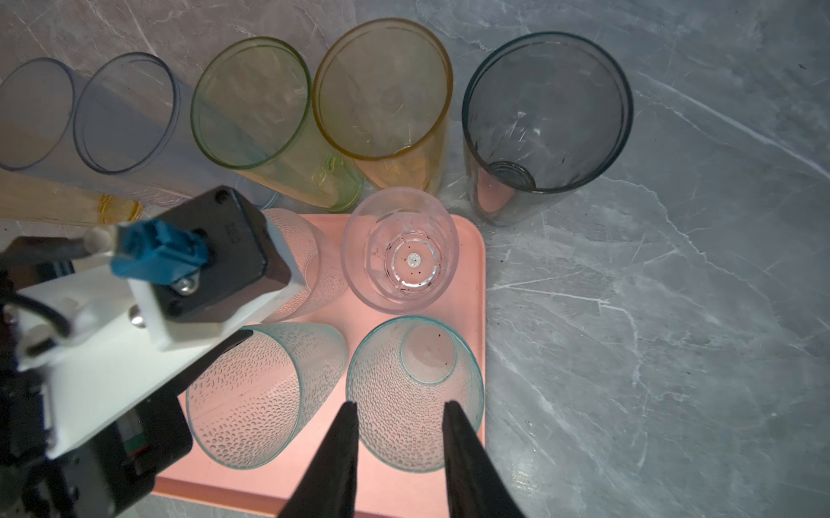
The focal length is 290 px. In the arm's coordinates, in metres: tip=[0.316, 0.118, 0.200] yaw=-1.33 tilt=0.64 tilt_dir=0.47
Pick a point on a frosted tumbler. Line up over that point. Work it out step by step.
Frosted tumbler: at (396, 407)
Where the gripper would land: (440, 342)
Gap right in the picture ≈ -0.020 m
Gap up in the picture ≈ -0.021 m
Picture right, in the arm's axes = (cos(yaw), sin(yaw)) = (cos(-1.33), sin(-1.33)) = (0.238, -0.971)
Picture up, in the arm's axes = (-sin(yaw), cos(yaw)) = (0.971, 0.238)
Move = gap right · picture right + gap up · picture up = -0.020 · (0.238, -0.971) + (-0.021) · (0.971, 0.238) = (-0.025, 0.014) m
New position = tip + move = (0.316, 0.118) + (-0.025, 0.014) = (0.291, 0.132) m
Length of the move = √((-0.025)² + 0.014²) = 0.029 m
Lined up before the move (within 0.02 m)? 0.029 ≥ 0.02, so no
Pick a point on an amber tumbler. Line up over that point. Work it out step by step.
Amber tumbler: at (364, 61)
Where the gripper would land: (440, 342)
Gap right in the picture ≈ -0.038 m
Gap up in the picture ≈ 0.174 m
Picture right, in the arm's axes = (cos(yaw), sin(yaw)) = (cos(-1.33), sin(-1.33)) = (0.238, -0.971)
Picture up, in the arm's axes = (-sin(yaw), cos(yaw)) = (0.971, 0.238)
Move = gap right · picture right + gap up · picture up = -0.038 · (0.238, -0.971) + 0.174 · (0.971, 0.238) = (0.160, 0.078) m
New position = tip + move = (0.316, 0.118) + (0.160, 0.078) = (0.476, 0.196) m
Length of the move = √(0.160² + 0.078²) = 0.178 m
Lined up before the move (within 0.02 m)? 0.178 ≥ 0.02, so no
